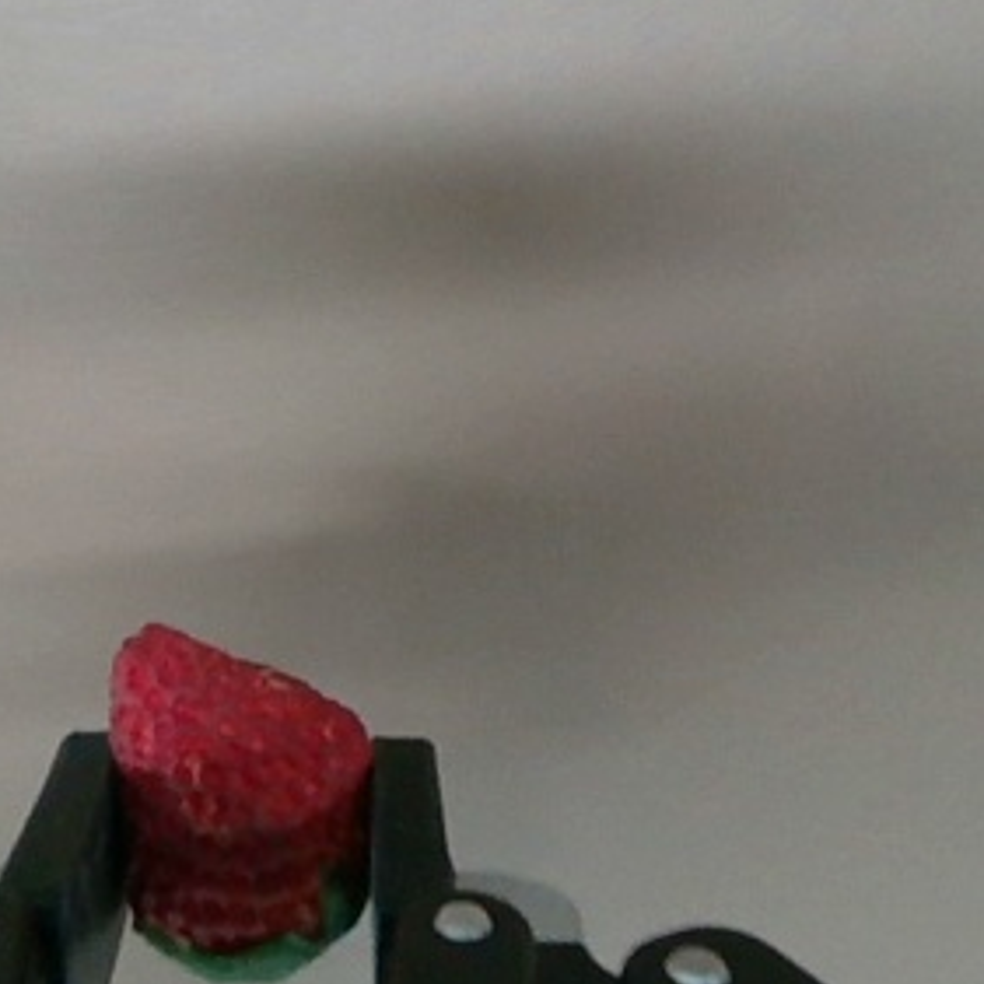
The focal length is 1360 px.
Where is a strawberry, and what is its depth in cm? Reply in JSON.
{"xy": [232, 793], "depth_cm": 13.7}
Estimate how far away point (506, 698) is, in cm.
26.1
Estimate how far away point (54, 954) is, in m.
0.124
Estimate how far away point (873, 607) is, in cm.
25.4
